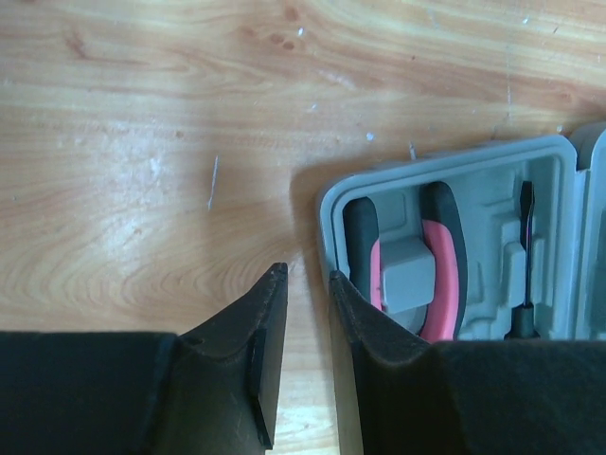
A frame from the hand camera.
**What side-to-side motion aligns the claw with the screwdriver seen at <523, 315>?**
Just about 11.4 cm right.

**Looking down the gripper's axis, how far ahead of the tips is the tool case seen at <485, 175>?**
Something like 5.3 cm.

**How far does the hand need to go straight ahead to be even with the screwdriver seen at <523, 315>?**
1.1 cm more.

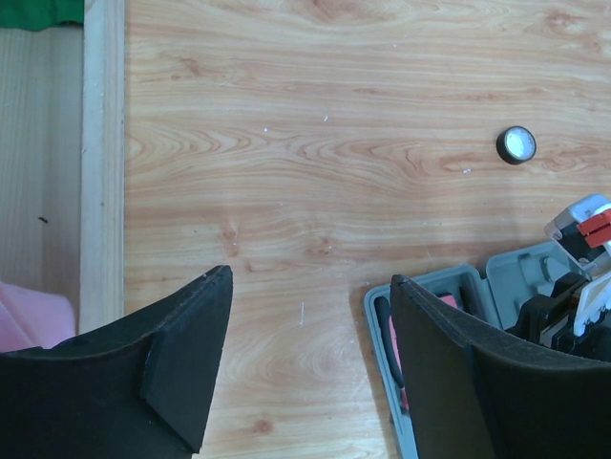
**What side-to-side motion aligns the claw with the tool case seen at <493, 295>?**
Just about 17.7 cm right.

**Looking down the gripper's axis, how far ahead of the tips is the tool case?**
Something like 10.9 cm.

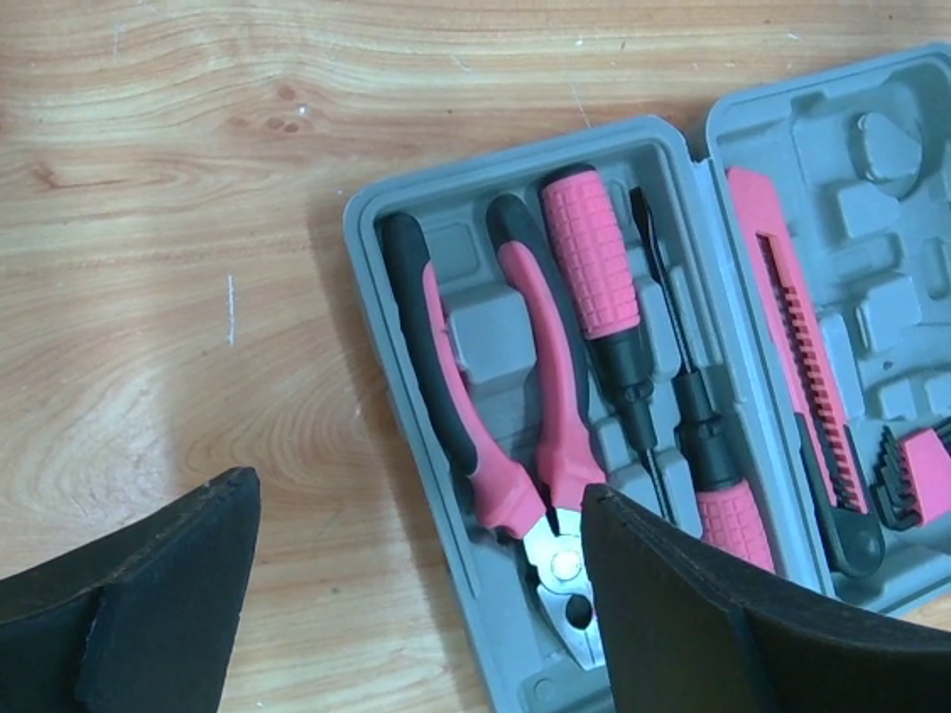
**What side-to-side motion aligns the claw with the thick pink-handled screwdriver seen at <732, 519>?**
Just about 10.9 cm right.

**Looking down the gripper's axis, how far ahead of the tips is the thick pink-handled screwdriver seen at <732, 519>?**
Something like 4.0 cm.

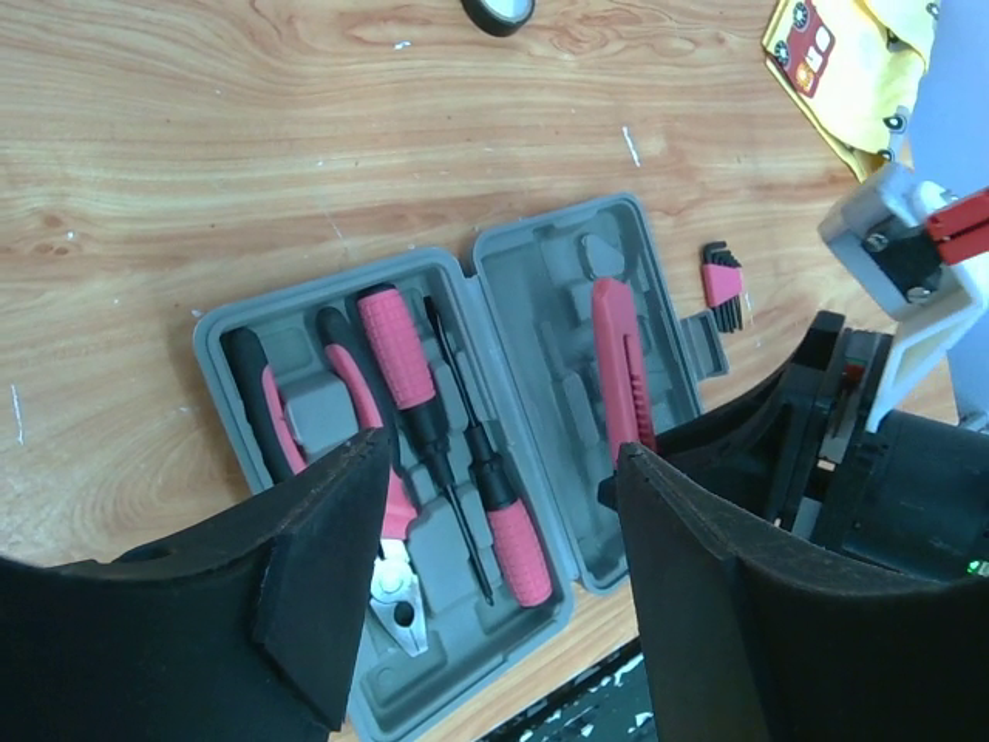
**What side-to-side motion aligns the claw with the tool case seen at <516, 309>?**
Just about 0.4 cm right.

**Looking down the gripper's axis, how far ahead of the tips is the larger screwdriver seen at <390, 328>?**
Something like 10.4 cm.

